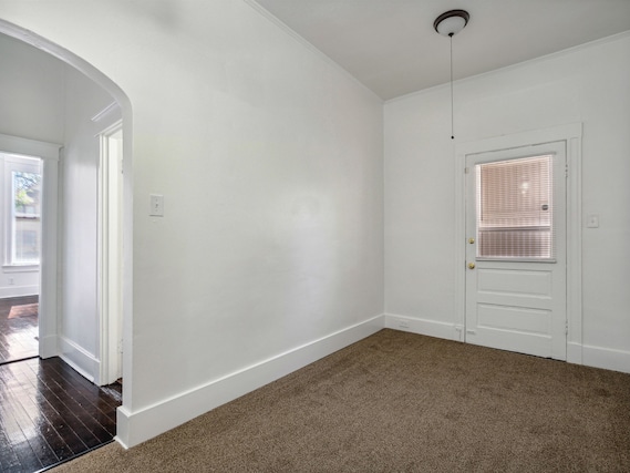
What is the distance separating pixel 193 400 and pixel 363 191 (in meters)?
2.68

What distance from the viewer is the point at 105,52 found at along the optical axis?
5.72 ft

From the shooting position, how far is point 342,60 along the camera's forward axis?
3.26 metres

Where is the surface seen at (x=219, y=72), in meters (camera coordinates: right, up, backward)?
(-0.66, 1.14, -2.28)

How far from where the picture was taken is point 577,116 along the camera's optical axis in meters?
2.93

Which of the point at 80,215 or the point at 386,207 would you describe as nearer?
the point at 80,215

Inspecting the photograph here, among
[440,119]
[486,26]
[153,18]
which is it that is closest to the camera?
[153,18]

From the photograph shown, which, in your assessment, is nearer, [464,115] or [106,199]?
[106,199]

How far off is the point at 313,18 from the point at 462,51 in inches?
57.5

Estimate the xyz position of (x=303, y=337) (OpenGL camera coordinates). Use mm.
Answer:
(-97, -915, -2953)

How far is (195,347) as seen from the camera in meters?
2.13

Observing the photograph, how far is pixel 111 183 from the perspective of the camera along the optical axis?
8.91ft

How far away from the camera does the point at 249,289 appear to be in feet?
8.15

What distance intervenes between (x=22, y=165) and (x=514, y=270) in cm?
899

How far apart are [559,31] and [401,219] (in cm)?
225

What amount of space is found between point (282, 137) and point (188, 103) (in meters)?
0.84

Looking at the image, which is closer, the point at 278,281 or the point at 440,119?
the point at 278,281

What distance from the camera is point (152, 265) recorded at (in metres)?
1.93

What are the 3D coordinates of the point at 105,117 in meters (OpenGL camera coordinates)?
(-1.66, 0.94, -2.62)

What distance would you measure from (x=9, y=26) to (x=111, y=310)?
78.8 inches

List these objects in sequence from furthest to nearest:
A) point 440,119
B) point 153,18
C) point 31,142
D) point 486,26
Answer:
point 440,119 → point 31,142 → point 486,26 → point 153,18

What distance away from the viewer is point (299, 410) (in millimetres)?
2173

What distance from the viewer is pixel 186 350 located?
6.85 ft
